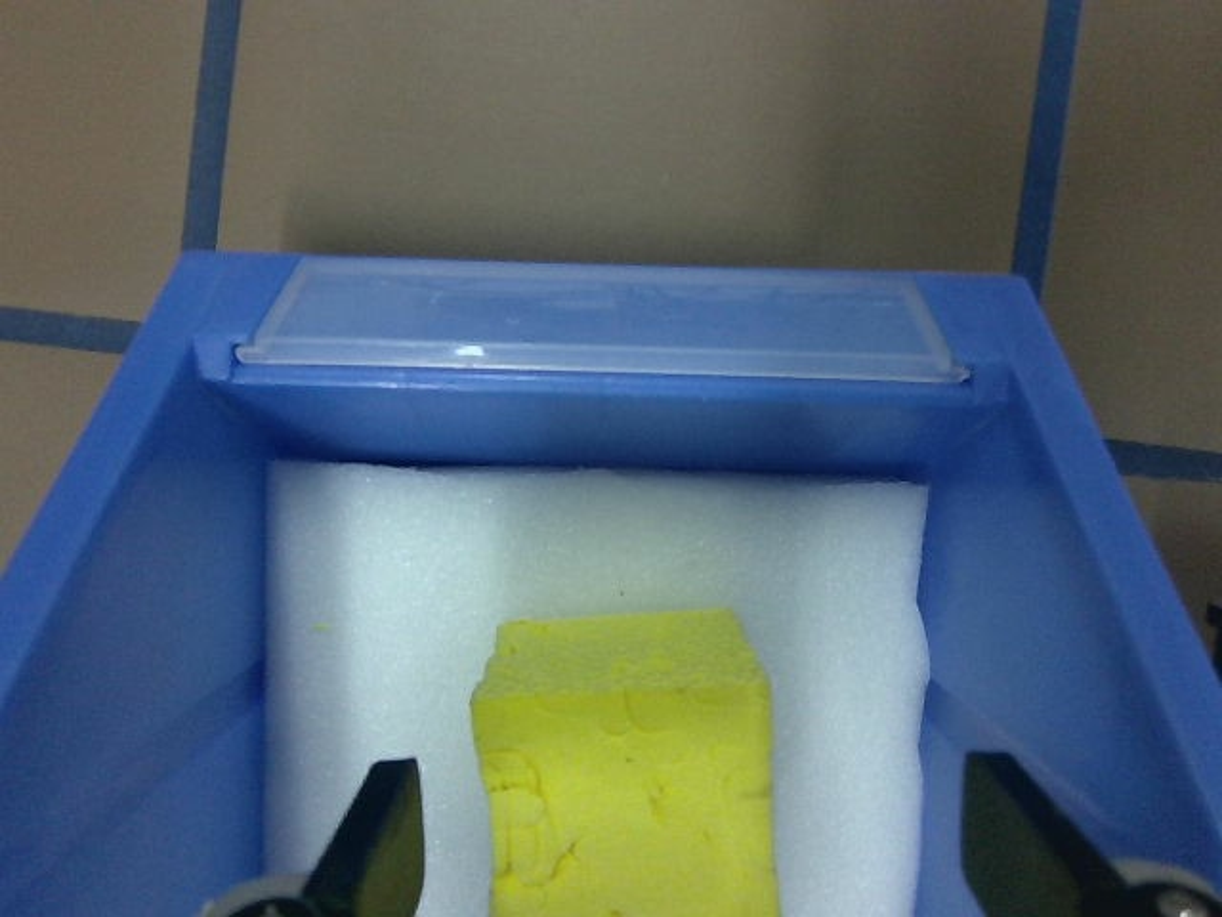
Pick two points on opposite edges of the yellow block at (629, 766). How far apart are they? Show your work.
True size ≈ 5.5 cm
Endpoints: (482, 772), (770, 762)
Size in the image = √((770 - 482)² + (772 - 762)²) = 288 px
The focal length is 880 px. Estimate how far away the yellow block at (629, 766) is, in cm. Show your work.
Depth = focal length × true size / size in the image = 880 × 5.5 / 288 = 16.8 cm
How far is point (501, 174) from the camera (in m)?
0.254
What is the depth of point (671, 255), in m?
0.255
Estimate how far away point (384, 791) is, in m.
0.128
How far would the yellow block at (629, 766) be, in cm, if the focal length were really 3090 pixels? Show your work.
Depth = focal length × true size / size in the image = 3090 × 5.5 / 288 = 59.0 cm
